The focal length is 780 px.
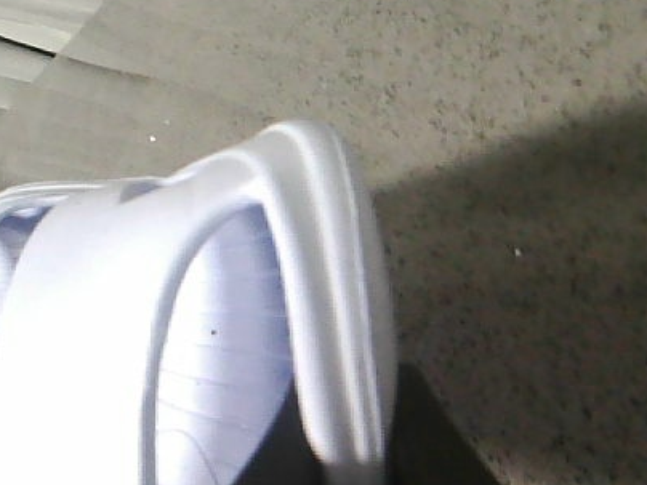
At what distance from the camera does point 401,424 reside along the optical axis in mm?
94

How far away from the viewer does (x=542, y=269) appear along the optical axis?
23.7 cm

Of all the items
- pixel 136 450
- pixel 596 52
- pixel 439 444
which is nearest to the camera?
pixel 439 444

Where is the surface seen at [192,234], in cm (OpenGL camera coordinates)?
(-2.0, 0.1, -12.4)

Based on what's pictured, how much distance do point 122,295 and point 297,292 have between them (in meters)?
0.043

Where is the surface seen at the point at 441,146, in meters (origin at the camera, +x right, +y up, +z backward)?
(0.044, 0.036, -0.291)

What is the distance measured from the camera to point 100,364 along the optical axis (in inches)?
5.19

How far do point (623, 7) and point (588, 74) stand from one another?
0.021 meters

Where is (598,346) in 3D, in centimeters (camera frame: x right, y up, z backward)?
(7.5, -2.9, -21.4)

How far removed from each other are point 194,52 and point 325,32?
185 millimetres

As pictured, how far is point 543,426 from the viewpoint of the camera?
0.739 ft

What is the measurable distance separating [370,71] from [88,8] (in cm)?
55.9

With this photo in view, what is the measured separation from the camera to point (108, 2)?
79.1 cm

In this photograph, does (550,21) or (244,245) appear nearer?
(244,245)

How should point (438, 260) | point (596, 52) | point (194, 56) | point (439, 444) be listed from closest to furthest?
1. point (439, 444)
2. point (596, 52)
3. point (438, 260)
4. point (194, 56)

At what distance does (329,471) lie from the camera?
8.6cm

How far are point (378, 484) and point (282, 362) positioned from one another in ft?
0.236

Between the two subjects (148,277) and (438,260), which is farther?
(438,260)

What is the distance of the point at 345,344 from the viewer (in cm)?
9.6

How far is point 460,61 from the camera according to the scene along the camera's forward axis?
290mm

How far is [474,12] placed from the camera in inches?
11.31

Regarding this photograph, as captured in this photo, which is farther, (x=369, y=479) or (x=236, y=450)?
(x=236, y=450)
